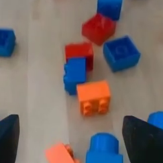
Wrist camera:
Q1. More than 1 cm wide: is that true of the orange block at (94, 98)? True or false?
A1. True

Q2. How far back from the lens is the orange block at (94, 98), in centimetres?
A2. About 21.6 cm.

